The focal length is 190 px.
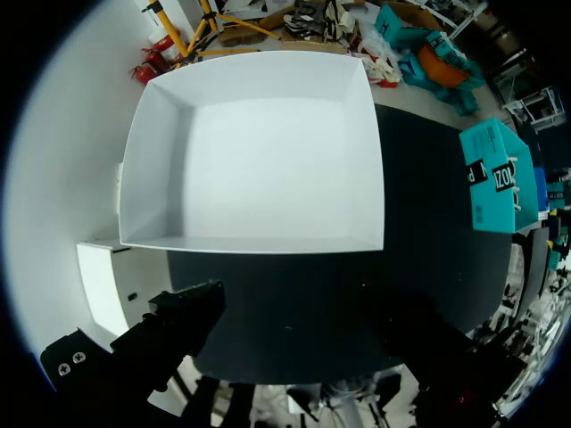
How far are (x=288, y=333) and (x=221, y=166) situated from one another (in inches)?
14.44

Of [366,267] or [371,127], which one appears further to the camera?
[366,267]

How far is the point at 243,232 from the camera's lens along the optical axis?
345 millimetres

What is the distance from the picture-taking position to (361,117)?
0.244 m

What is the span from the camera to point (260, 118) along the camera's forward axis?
1.115ft

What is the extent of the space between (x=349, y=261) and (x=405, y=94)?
153.5 cm

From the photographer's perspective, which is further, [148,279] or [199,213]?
[148,279]

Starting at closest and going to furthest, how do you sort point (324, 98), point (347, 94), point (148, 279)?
1. point (347, 94)
2. point (324, 98)
3. point (148, 279)

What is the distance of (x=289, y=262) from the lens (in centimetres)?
34.4

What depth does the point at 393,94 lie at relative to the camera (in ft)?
3.502

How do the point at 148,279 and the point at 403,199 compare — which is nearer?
the point at 403,199

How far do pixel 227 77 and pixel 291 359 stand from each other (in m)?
0.598

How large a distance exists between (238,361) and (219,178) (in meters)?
0.422

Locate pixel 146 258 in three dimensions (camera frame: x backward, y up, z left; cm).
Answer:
(-60.5, -16.3, 59.9)

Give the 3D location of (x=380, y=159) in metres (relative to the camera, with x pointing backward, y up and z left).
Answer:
(-0.204, 0.073, -0.109)

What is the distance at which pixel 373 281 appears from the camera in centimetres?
34.7

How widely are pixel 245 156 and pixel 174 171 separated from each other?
0.164m

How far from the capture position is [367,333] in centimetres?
34.8

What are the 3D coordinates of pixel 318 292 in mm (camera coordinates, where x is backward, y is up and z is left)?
(-345, -144, -55)

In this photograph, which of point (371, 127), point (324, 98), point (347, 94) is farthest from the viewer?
point (324, 98)

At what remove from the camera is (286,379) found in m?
0.348

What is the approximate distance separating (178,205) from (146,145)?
0.144 m

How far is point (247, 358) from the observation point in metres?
0.346
